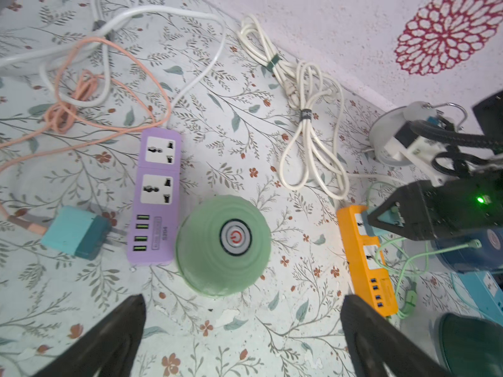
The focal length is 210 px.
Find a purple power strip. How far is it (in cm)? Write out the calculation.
Location: (155, 220)
Edge pixels: (148, 264), (165, 129)
Size in the image = √((165 - 148)² + (264 - 129)²) = 136 px
Actual size ≈ 15.5 cm
Depth = focal length × actual size / size in the image = 210 × 15.5 / 136 = 23.9 cm
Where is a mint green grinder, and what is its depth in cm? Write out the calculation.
Location: (224, 236)
Edge pixels: (175, 245), (270, 245)
Size in the image = 270 - 175 = 95 px
Actual size ≈ 8.2 cm
Depth = focal length × actual size / size in the image = 210 × 8.2 / 95 = 18.1 cm
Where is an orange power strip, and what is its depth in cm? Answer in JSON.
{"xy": [373, 284], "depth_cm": 31.2}
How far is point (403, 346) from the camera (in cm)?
6.5
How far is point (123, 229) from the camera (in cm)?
24.6
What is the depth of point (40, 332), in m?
0.193
